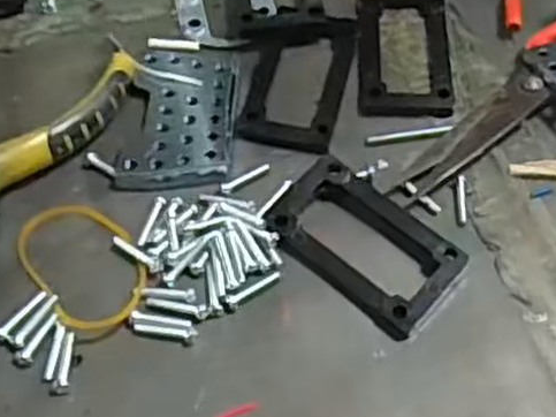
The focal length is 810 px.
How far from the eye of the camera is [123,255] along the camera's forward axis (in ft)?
1.059

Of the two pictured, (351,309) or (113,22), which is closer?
(351,309)

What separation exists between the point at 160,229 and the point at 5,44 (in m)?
0.131

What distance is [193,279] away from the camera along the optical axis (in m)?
0.315

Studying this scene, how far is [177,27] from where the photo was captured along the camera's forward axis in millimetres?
392

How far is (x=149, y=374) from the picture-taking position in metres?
0.298

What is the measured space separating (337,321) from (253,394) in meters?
0.041

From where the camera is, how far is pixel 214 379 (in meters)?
0.296

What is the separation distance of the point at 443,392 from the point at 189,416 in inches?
3.60

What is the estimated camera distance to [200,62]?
376 millimetres

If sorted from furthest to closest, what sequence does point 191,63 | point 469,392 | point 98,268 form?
1. point 191,63
2. point 98,268
3. point 469,392

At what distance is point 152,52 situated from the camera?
379mm

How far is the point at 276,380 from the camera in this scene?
0.963 feet

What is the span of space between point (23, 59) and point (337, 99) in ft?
0.469

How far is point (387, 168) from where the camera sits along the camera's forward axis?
34.1 centimetres

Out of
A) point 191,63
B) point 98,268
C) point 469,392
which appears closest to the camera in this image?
point 469,392

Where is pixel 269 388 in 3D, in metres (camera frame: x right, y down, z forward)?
(-0.003, 0.065, 0.292)

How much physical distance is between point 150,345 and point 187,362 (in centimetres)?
1.5

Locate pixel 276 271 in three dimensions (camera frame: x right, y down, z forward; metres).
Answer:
(0.000, 0.024, 0.315)

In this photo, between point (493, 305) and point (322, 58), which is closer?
point (493, 305)

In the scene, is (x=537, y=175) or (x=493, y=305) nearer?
(x=493, y=305)

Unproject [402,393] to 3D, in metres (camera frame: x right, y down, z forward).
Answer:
(0.045, 0.067, 0.289)

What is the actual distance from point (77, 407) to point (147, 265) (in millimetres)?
58
